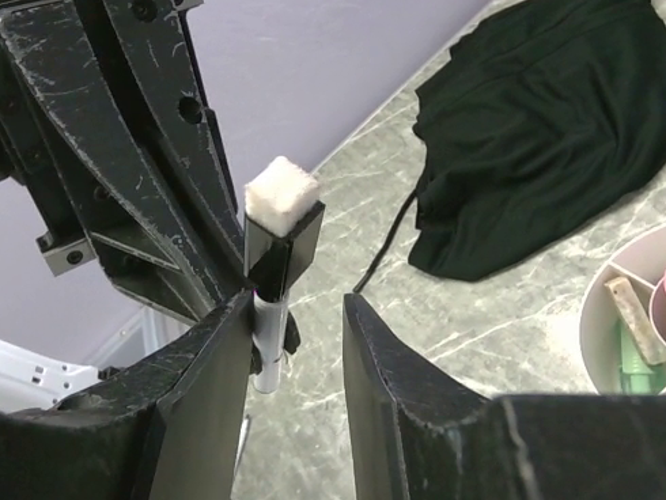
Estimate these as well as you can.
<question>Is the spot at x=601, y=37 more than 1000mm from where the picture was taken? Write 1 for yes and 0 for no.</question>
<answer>0</answer>
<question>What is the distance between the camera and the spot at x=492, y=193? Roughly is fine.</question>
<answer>531mm.</answer>
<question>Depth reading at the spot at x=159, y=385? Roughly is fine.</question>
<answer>82mm.</answer>
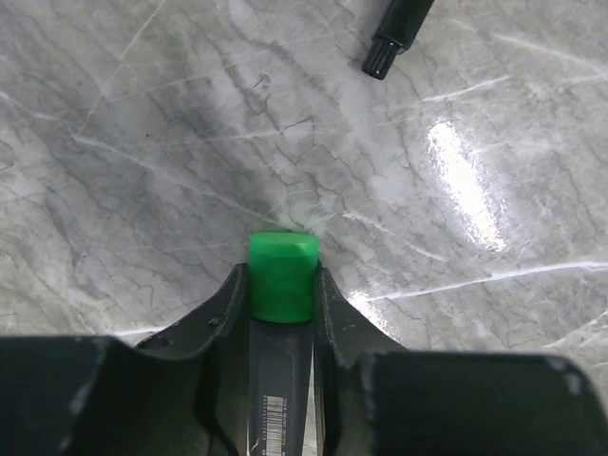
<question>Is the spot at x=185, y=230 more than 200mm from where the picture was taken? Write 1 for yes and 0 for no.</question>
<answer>0</answer>
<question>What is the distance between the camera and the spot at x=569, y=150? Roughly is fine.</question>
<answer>138mm.</answer>
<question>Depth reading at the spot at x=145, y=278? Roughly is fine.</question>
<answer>154mm.</answer>
